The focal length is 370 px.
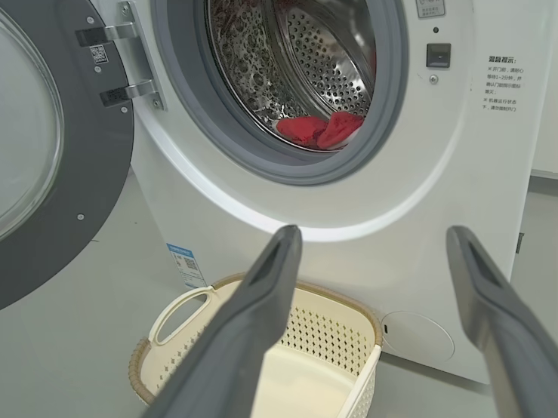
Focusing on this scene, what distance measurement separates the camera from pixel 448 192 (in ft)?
1.12

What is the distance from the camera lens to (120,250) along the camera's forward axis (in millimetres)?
967

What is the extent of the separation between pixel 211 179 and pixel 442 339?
38.8 cm

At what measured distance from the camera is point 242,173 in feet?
1.71

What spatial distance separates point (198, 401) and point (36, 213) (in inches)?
18.25

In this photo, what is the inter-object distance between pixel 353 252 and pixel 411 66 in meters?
0.22

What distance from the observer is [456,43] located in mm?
293

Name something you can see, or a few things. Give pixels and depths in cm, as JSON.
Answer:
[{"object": "clothes", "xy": [318, 130], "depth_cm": 50.5}]

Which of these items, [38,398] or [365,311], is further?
[38,398]

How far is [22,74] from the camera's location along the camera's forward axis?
0.43 m

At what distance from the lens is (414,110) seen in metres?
0.34

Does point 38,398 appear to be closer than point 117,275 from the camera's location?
Yes

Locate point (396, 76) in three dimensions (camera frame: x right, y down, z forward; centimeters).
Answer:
(10.7, -12.3, 33.3)

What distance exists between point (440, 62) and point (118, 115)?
38.5 cm

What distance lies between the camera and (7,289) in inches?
17.85

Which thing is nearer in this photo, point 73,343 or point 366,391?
point 366,391

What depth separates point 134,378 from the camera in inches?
16.78

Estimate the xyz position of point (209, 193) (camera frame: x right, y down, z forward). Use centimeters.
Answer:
(-9.5, -2.1, 55.4)
